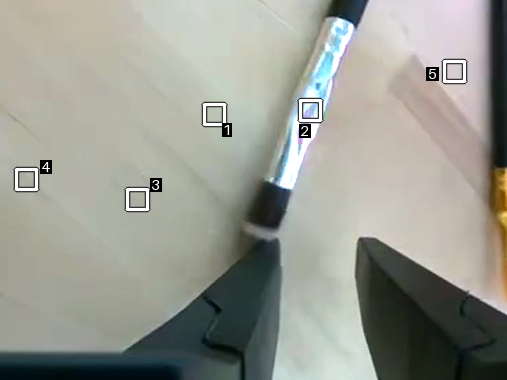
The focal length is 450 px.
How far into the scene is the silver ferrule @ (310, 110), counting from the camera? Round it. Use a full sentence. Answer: The silver ferrule @ (310, 110) appears at a camera distance of 11 cm.
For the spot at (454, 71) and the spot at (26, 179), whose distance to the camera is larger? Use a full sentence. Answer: When the spot at (454, 71) and the spot at (26, 179) are compared by camera distance, the farther is the spot at (454, 71).
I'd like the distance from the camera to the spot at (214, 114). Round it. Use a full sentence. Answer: Seen from the camera, the spot at (214, 114) lies at a depth of 10 cm.
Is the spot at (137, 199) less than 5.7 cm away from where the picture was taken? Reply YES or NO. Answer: NO
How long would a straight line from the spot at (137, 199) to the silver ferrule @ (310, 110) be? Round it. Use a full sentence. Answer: The distance of the spot at (137, 199) from the silver ferrule @ (310, 110) is about 4 cm.
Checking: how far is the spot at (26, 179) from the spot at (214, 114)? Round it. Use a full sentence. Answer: The vector from the spot at (26, 179) to the spot at (214, 114) has a length of 4 cm.
